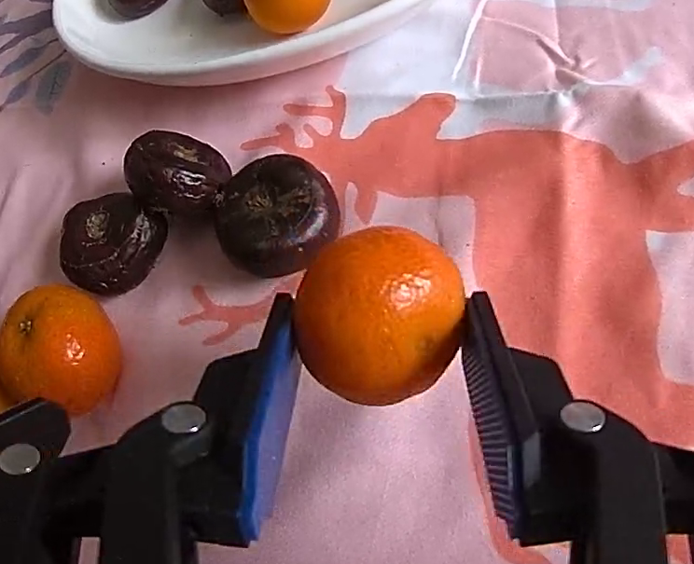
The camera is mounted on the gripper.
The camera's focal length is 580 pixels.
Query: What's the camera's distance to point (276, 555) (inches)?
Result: 5.9
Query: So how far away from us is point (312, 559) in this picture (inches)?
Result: 5.7
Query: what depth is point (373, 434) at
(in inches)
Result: 6.2
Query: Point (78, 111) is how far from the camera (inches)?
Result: 10.1
